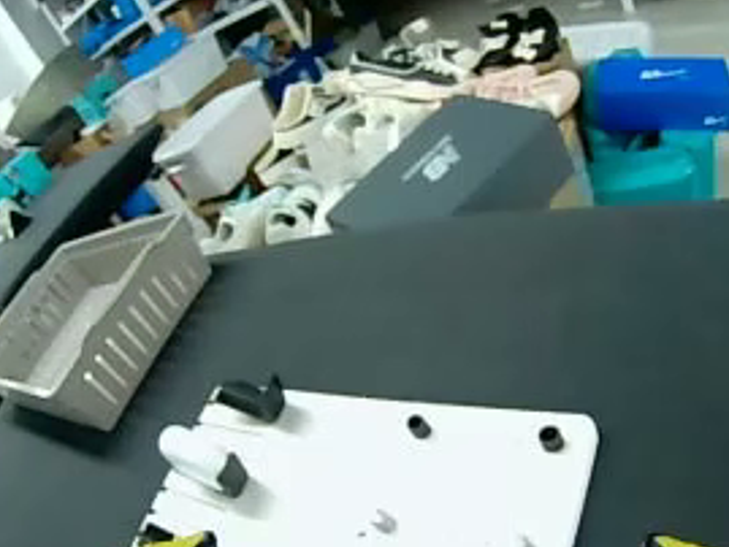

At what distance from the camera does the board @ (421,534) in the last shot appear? 27.3 cm
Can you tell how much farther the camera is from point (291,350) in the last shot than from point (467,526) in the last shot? 18.7 cm
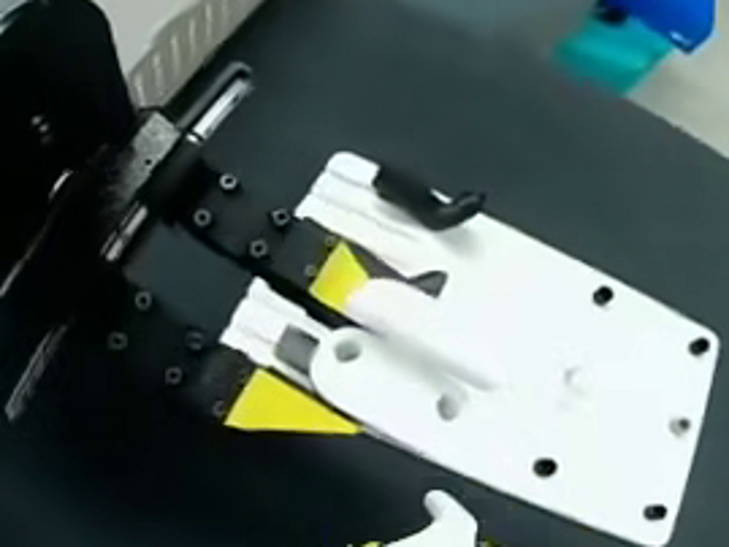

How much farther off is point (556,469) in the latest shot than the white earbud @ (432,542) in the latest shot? 20.8 cm
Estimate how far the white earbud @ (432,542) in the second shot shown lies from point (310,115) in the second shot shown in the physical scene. 35.6 cm
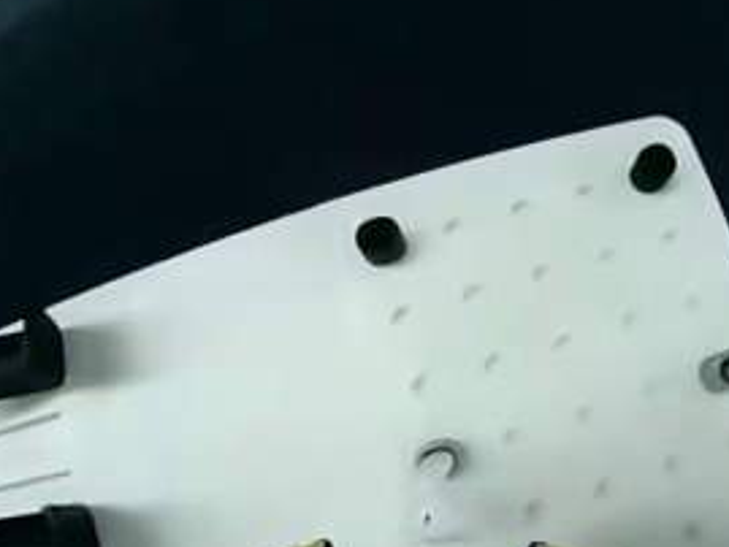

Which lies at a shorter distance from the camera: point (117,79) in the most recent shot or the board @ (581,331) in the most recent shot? The board @ (581,331) in the most recent shot
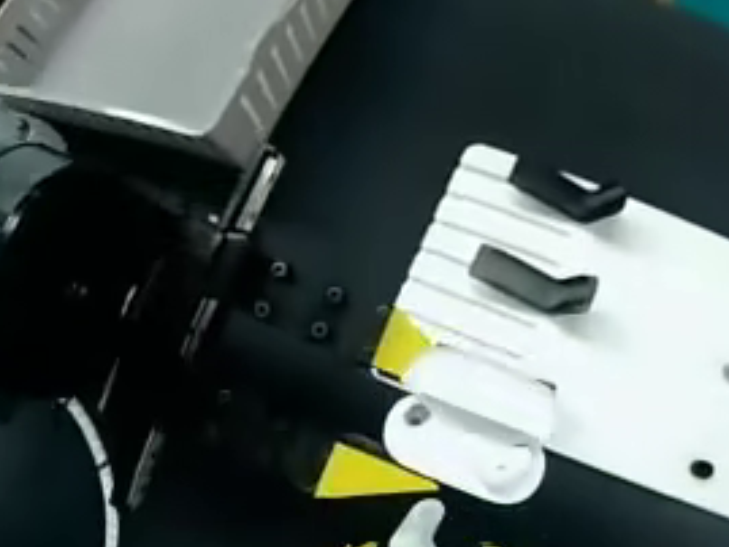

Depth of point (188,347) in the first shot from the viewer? 53.5 cm
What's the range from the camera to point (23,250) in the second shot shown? 14.7 cm
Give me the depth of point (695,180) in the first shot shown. 104.6 cm
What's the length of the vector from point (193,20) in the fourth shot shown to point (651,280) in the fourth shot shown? 43.1 cm
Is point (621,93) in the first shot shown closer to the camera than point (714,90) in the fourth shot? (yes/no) No
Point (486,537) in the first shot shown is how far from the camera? 25.5 cm
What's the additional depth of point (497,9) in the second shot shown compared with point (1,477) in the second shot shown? 37.8 cm
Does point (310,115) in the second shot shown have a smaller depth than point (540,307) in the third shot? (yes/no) No
